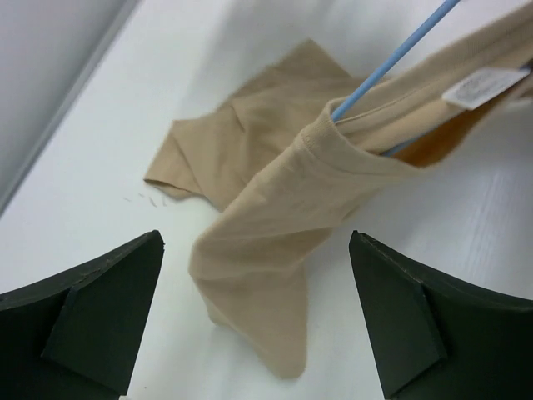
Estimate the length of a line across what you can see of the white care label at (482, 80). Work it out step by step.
Actual size ≈ 1.8 cm
Edge pixels: (477, 71), (493, 97)
Size in the image = √((493 - 477)² + (97 - 71)²) = 31 px
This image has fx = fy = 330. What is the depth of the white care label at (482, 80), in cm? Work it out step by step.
Distance from the camera = focal length · actual size / size in the image = 330 · 1.8 / 31 = 19.2 cm
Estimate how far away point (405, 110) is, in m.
0.196
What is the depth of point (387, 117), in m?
0.197
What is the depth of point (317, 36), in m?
0.491
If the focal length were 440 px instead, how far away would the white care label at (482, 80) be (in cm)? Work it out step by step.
Distance from the camera = focal length · actual size / size in the image = 440 · 1.8 / 31 = 25.5 cm
